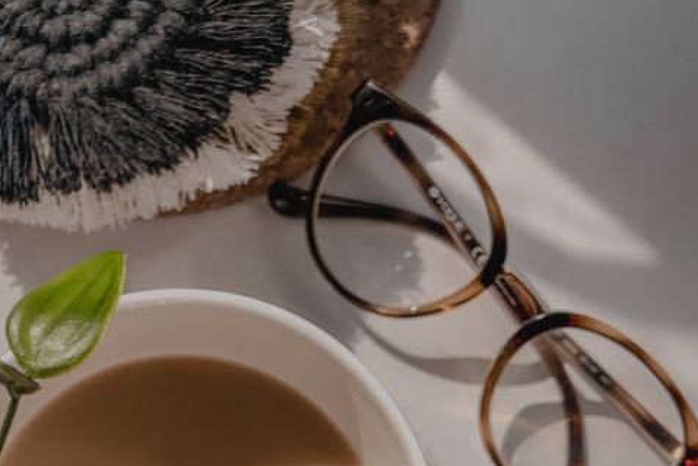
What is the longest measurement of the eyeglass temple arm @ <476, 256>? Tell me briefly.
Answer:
Estimated 0.122 m.
